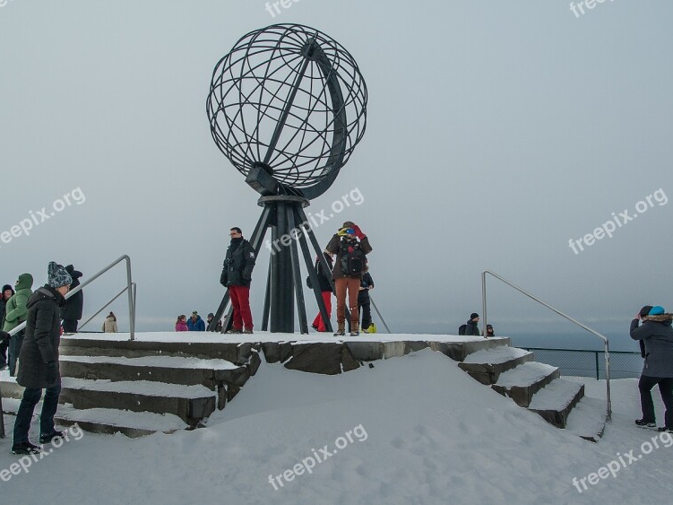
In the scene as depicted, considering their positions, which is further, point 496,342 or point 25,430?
point 496,342

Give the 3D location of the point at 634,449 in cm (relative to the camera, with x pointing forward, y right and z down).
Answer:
(483, 287, 190)

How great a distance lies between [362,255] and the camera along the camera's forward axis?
663 cm

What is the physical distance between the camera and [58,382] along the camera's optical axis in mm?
4446

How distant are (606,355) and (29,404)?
6277 millimetres

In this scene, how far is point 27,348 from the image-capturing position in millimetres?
4283

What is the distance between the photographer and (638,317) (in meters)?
6.19

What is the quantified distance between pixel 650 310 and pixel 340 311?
12.6 feet

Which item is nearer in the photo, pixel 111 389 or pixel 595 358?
pixel 111 389

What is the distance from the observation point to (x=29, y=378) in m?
4.21

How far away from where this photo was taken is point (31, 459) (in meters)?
4.06

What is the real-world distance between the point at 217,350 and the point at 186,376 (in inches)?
16.8

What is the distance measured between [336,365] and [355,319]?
151 centimetres

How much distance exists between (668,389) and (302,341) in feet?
13.8

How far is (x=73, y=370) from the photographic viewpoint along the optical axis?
570cm

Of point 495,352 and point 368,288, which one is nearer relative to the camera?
point 495,352

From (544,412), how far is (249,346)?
3058 mm

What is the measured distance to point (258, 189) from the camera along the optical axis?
8135 mm

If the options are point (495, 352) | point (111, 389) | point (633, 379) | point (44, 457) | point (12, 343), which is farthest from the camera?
point (633, 379)

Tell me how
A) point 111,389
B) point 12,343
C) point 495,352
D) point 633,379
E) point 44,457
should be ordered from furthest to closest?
point 633,379
point 12,343
point 495,352
point 111,389
point 44,457

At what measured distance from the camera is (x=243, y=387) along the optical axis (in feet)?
16.1

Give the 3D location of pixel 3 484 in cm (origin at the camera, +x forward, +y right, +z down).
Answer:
(363, -240, 167)

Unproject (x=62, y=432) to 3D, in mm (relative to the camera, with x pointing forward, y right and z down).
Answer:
(4512, -2452, 1610)
